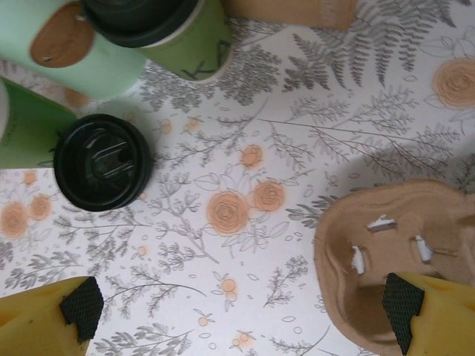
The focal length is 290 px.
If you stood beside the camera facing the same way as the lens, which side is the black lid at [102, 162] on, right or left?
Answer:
Left
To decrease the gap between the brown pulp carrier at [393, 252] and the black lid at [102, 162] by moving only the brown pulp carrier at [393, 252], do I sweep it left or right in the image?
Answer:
Left
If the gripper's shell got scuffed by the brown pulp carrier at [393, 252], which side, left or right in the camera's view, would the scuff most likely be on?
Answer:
Right
